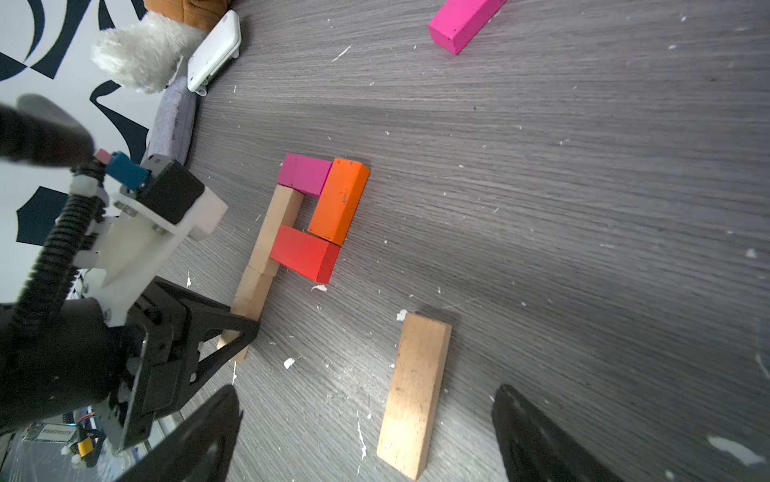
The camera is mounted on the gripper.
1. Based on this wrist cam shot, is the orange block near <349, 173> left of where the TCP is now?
yes
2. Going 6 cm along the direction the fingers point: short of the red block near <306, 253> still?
yes
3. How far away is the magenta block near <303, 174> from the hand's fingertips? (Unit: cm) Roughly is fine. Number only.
18
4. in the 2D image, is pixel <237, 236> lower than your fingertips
no
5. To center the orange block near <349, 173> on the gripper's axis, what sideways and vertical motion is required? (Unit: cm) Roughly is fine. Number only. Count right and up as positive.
[-2, 4]
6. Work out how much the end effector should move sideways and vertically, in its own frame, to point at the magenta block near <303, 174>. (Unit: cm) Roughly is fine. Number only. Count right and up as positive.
[-6, 3]
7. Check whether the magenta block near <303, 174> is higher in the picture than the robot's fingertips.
yes
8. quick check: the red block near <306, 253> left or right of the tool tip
left
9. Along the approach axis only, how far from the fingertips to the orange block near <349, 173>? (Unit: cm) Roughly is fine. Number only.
14
